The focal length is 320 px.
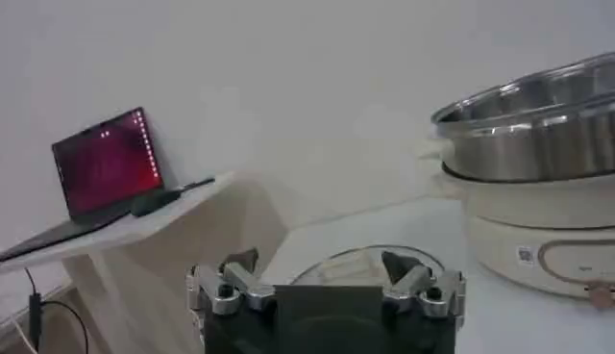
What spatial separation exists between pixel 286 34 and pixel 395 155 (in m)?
0.381

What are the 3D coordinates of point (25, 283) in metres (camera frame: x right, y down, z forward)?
(-0.985, 0.372, 1.110)

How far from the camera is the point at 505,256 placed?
379 mm

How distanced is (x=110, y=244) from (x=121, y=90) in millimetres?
537

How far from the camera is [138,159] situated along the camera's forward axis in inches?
35.33

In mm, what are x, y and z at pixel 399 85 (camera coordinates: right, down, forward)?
(209, -205, 704)

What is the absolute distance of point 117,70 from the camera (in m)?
0.876

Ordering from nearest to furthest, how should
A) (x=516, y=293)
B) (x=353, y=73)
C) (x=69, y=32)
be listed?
(x=516, y=293)
(x=353, y=73)
(x=69, y=32)

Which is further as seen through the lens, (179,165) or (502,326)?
(179,165)

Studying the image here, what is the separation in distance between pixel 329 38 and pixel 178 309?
38.56 inches

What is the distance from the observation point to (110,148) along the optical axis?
0.917m

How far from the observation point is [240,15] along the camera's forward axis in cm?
75.0

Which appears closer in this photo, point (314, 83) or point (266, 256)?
point (314, 83)

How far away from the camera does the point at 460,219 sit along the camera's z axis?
1.964 feet

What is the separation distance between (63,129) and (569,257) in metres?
1.238

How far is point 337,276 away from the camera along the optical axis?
0.568 m

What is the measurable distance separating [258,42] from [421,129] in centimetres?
43.5

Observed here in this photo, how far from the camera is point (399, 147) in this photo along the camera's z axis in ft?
2.446

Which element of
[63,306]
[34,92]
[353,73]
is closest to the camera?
[353,73]

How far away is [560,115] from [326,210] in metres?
0.604

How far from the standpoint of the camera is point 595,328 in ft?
1.016

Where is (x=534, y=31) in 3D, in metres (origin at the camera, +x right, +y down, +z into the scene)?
(0.441, -0.281, 0.604)
